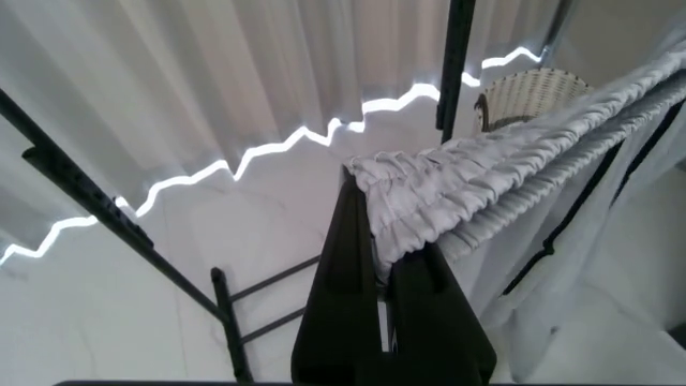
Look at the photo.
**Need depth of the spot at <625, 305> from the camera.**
around 97.0 centimeters

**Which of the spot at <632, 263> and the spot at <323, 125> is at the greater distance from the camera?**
the spot at <323, 125>

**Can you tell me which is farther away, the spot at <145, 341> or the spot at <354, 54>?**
the spot at <354, 54>

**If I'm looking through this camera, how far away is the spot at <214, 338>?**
around 102.7 centimeters

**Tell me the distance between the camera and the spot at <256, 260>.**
around 117.5 centimeters

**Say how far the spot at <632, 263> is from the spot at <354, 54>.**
around 114.5 centimeters

